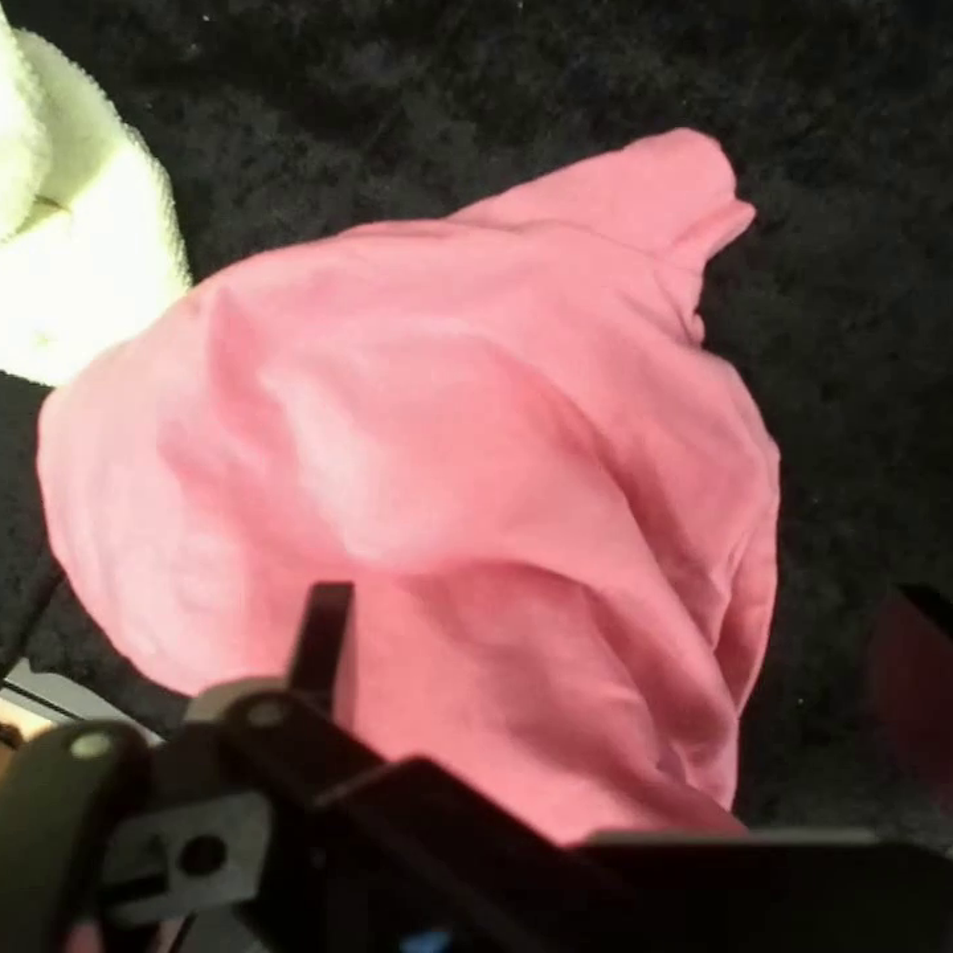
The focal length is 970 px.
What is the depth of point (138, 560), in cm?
22.3
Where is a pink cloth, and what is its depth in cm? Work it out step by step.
Location: (422, 414)
Edges: (53, 544), (776, 473)
Size in pixels = sqrt((776 - 53)^2 + (544 - 473)^2) = 726 px
Real size: about 17.6 cm
Distance = focal length * real size / size in pixels = 970 * 17.6 / 726 = 23.5 cm
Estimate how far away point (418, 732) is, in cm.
22.6
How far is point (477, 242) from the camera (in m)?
0.22
